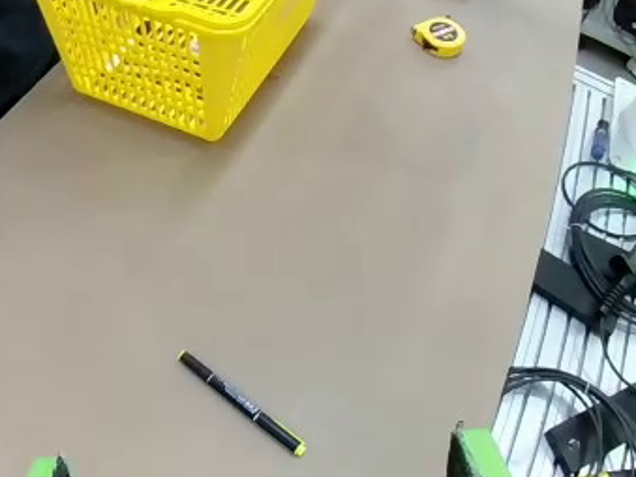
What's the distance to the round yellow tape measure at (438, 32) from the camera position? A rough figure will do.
Approximately 86 cm
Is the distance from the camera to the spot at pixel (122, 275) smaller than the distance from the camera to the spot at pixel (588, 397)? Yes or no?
Yes
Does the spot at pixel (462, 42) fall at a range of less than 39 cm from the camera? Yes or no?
No
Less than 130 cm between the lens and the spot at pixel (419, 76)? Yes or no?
Yes
